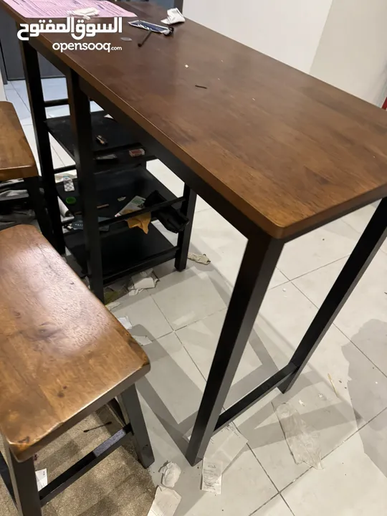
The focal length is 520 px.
the table leg foot @ (233, 337) end-to-end length = 0.7 m
spatial distance the table leg foot @ (233, 337) to the item on shelf @ (167, 213) = 1.0 m
the table leg foot @ (233, 337) camera depth = 1.6 m
